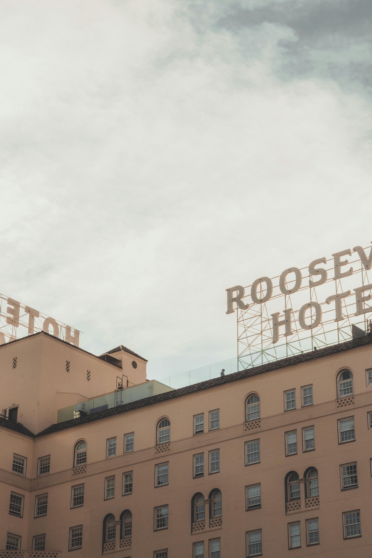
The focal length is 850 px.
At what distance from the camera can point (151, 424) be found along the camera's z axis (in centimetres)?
7356

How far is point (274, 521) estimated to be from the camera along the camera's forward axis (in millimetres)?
63062

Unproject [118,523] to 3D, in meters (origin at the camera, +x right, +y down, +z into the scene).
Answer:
(-5.65, 20.40, 71.06)

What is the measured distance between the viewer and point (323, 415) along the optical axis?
212 ft

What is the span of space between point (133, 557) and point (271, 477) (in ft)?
44.6

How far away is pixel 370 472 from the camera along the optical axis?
198 ft

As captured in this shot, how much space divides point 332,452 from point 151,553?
17.1 meters

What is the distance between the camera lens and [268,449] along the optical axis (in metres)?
66.1

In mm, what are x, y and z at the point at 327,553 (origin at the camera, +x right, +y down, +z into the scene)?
(9881, 19133, 59406)

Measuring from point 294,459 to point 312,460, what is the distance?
155cm

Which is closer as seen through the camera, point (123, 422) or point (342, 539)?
point (342, 539)

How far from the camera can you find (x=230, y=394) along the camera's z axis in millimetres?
70375

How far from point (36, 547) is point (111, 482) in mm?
9238

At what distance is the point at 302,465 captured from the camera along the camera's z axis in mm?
63781

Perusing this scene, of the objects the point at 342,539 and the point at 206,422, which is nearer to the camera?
the point at 342,539

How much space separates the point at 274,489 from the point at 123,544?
47.3 feet

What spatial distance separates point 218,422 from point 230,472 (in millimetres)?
4502

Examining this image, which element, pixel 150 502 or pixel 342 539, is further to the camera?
pixel 150 502

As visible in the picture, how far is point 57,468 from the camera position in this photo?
255 feet

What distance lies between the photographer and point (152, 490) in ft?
231

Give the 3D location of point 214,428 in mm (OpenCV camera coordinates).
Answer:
(2343, 12225, 69875)
